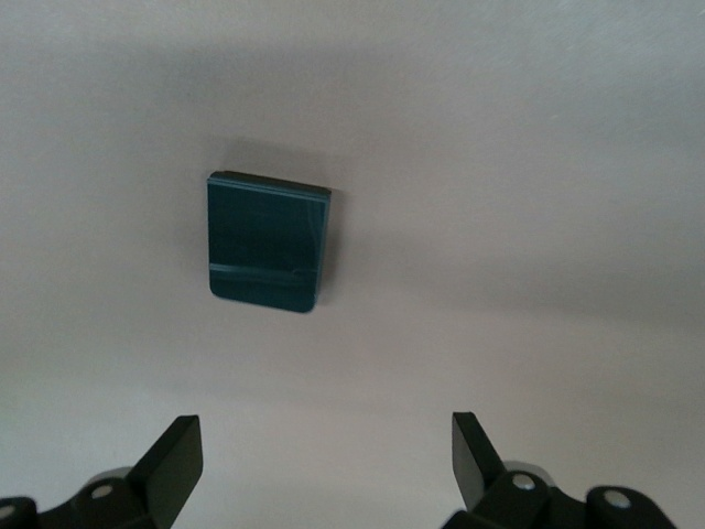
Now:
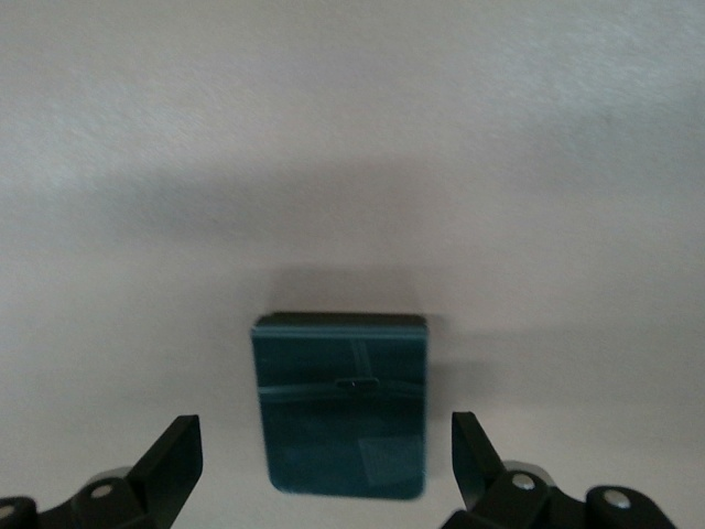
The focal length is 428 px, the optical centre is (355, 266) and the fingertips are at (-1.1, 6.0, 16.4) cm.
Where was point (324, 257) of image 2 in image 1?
[265, 135]
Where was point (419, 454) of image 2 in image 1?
[312, 283]
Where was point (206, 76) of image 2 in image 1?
out of view
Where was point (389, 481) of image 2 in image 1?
[290, 298]
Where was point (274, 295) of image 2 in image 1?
[226, 158]
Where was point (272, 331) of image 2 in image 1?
[223, 181]
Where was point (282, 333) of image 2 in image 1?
[230, 184]
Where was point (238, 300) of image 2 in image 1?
[199, 158]
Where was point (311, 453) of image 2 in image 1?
[240, 271]
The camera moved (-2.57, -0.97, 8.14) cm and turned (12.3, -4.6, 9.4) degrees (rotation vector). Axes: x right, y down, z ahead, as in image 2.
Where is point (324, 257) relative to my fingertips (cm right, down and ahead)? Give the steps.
Match in image 1: (265, 135)
Lens distortion: small
With the camera's turn undone = (265, 135) rotated by (-12.3, 4.6, -9.4) degrees = (291, 244)
Shift in x = 291 - 324 = -33 px
Pixels from centre = 291 - 355 = -64 px
Depth = (focal length * move right - pixels from centre * move ahead) / shift = (428 * (-2.57) - (-64) * 8.14) / (-33) = (-1099.96 - (-520.96)) / (-33) = -579 / (-33) = 17.5 cm
Right of the camera = (x - centre x) * depth / focal length = (324 - 355) * 17.5 / 428 = -1.3 cm
Down from the camera = (y - centre y) * depth / focal length = (257 - 266) * 17.5 / 428 = -0.4 cm
From the fingertips = (right, down, depth) - fingertips = (-1.3, -0.4, 17.5) - (-1.1, 6.0, 16.4) = (-0.2, -6.4, 1.1) cm
If I closed now, would that point be between the fingertips? no
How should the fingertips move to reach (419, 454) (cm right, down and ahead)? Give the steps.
Match in image 1: (312, 283)
Lens distortion: small
With the camera's turn undone = (312, 283) rotated by (-12.3, 4.6, -9.4) degrees = (357, 381)
Shift in y = 381 - 454 = -73 px
Pixels from centre = 381 - 266 = 115 px
Depth = (focal length * move down - pixels from centre * move ahead) / shift = (428 * (-0.97) - 115 * 8.14) / (-73) = (-415.16 - 936.1) / (-73) = -1351.26 / (-73) = 18.5 cm
Right of the camera = (x - centre x) * depth / focal length = (419 - 355) * 18.5 / 428 = 2.8 cm
Down from the camera = (y - centre y) * depth / focal length = (454 - 266) * 18.5 / 428 = 8.1 cm
From the fingertips = (right, down, depth) - fingertips = (2.8, 8.1, 18.5) - (-1.1, 6.0, 16.4) = (3.9, 2.1, 2.1) cm
If I closed now, would that point be between the fingertips? no
